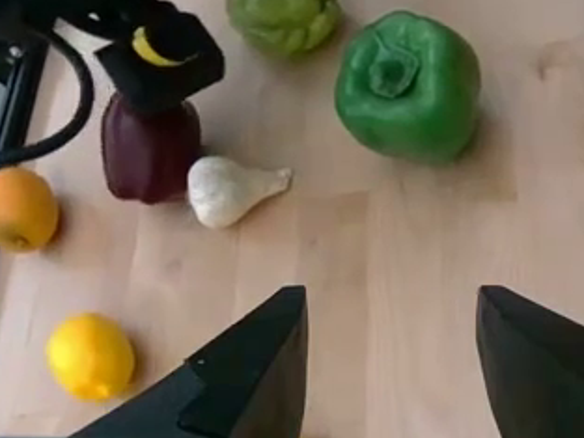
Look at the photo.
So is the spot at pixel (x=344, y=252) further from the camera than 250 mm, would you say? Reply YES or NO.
YES
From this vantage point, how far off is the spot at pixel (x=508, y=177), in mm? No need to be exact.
343
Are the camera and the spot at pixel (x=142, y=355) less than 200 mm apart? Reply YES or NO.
NO
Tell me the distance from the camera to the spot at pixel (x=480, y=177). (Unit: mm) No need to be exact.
351
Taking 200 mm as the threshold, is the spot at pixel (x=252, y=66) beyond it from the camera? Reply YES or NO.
YES
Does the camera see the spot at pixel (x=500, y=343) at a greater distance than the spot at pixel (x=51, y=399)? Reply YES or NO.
NO
